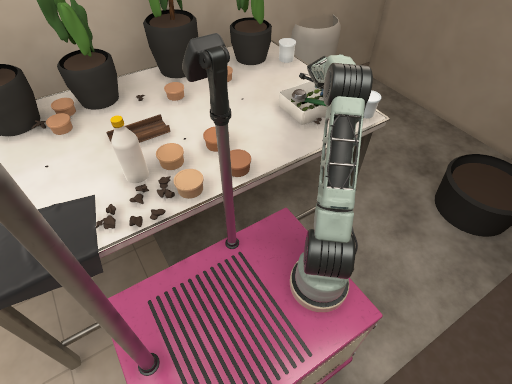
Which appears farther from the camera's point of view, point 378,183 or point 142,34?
point 378,183

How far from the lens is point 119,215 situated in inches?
44.14

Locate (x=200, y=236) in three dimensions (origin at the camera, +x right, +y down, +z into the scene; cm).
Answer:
(-33.1, 26.6, 196.1)

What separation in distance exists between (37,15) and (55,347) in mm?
1507

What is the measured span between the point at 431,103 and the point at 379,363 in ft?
7.22

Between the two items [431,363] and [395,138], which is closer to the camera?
[431,363]

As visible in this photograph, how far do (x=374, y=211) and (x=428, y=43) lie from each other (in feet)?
4.99

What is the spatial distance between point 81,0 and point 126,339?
166.5 cm

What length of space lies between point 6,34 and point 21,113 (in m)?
0.52

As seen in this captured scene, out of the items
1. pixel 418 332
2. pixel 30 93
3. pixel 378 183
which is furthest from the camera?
pixel 378 183

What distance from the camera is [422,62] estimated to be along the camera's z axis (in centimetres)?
270.5

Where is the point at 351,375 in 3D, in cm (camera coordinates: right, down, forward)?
(42.7, 82.1, 147.0)

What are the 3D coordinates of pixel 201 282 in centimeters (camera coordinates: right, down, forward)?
(-18.2, 30.2, 109.7)

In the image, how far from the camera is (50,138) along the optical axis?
4.569 feet

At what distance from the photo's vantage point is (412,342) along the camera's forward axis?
1.56m

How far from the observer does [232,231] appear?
1.12 m

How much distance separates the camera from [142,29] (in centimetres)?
186.8

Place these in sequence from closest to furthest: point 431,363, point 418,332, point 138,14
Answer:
1. point 431,363
2. point 418,332
3. point 138,14

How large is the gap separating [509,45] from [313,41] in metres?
1.27

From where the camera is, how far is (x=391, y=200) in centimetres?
215.4

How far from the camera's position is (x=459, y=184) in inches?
77.33

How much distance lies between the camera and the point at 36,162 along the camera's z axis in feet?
4.25

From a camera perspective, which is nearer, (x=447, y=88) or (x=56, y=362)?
(x=56, y=362)
